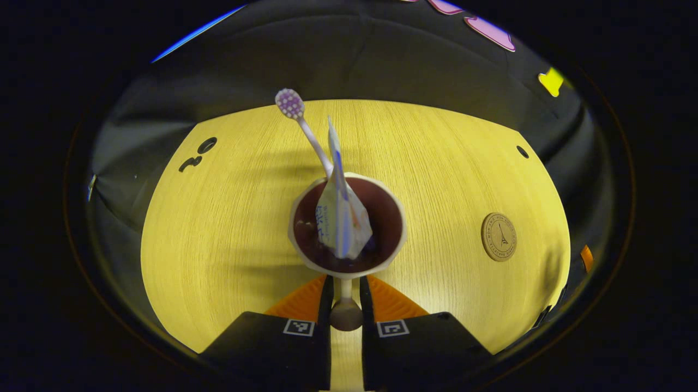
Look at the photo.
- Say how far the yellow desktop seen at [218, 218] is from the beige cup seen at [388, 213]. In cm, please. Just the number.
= 21.9
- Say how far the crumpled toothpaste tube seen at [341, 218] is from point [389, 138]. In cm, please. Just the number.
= 24.9
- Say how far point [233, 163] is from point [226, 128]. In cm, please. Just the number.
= 14.9
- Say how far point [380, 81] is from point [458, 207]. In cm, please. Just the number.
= 31.1
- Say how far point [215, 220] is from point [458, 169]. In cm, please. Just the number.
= 39.1
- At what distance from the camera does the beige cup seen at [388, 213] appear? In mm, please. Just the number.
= 121
